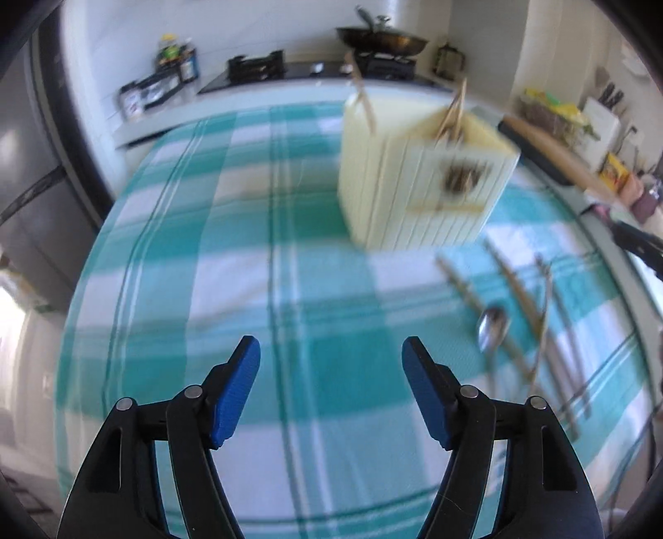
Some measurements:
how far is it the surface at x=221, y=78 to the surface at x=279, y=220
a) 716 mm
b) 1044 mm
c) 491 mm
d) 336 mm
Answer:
a) 716 mm
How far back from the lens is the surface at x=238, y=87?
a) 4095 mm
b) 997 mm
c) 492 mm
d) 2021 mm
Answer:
c) 492 mm
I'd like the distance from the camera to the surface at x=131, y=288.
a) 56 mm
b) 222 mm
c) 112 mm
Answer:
b) 222 mm
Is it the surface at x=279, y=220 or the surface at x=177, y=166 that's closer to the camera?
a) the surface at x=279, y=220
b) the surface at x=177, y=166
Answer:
a) the surface at x=279, y=220
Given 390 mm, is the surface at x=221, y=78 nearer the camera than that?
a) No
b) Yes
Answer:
a) No
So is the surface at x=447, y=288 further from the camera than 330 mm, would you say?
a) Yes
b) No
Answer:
b) No
